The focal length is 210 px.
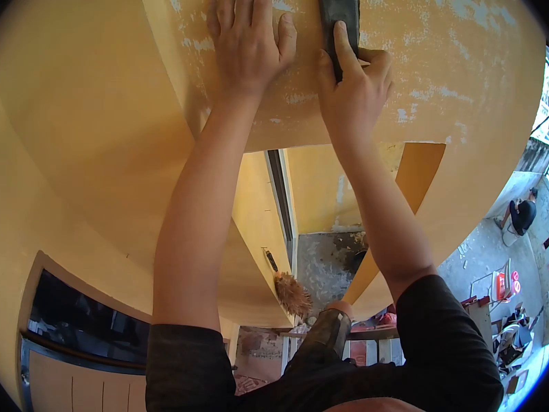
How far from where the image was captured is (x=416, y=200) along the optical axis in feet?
1.341

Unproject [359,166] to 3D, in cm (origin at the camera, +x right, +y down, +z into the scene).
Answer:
(9.9, -4.6, 23.0)

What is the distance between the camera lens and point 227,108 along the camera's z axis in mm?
212

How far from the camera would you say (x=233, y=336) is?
1903 mm

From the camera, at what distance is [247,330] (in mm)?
2103

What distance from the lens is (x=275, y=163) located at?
1.511m

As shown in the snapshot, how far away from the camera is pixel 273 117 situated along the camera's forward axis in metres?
0.288

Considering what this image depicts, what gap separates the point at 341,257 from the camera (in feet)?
8.166

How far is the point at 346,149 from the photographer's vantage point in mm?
230

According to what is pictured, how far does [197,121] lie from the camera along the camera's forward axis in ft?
0.863
